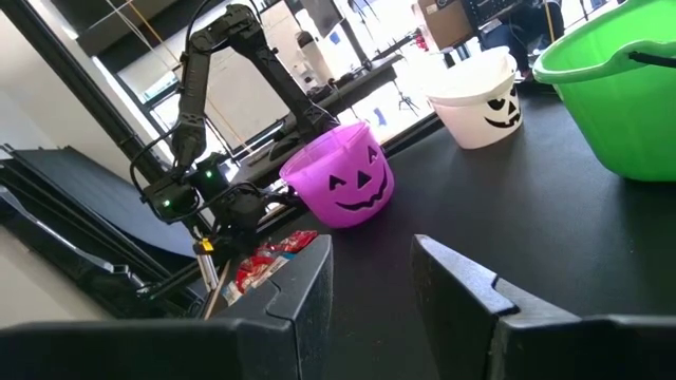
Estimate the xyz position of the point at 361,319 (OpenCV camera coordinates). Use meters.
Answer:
(0.022, 0.141, 0.373)

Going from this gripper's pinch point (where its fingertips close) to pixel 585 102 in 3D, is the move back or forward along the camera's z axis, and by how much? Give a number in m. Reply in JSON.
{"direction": "forward", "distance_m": 0.164}

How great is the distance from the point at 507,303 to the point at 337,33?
5.562 feet

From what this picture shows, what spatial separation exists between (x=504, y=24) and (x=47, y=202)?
3340 mm

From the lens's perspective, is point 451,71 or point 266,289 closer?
point 266,289

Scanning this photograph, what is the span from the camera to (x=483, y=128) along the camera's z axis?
546mm

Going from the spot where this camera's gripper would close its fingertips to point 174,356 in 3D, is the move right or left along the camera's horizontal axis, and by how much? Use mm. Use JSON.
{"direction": "left", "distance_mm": 28}

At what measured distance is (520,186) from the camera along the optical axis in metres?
0.417

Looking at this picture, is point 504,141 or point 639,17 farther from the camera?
point 504,141

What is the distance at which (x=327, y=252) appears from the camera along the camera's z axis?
0.092 metres

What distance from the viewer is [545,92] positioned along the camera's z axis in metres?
0.602

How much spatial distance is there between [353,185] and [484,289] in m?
0.453

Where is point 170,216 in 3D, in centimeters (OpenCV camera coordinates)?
(-29.3, 4.6, 58.6)

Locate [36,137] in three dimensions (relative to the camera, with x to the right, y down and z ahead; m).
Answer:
(-2.637, -0.451, 2.931)

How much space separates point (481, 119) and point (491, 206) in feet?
0.602

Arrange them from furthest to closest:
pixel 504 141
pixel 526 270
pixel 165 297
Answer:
pixel 165 297, pixel 504 141, pixel 526 270

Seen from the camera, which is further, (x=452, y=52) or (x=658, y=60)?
(x=452, y=52)

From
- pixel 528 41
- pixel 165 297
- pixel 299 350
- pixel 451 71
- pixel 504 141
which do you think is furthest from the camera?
pixel 528 41

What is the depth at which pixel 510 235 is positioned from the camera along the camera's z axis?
35.4 centimetres

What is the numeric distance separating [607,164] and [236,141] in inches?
127.01

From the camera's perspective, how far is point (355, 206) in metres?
0.539

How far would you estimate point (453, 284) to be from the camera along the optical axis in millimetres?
73

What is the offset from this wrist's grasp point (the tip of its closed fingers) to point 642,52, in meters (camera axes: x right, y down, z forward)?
(0.180, -0.106, 0.105)

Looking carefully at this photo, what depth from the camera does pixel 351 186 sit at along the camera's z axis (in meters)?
0.520

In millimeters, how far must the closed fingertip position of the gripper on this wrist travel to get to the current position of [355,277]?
353

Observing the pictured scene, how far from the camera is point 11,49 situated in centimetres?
284.0

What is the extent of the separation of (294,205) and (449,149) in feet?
1.205
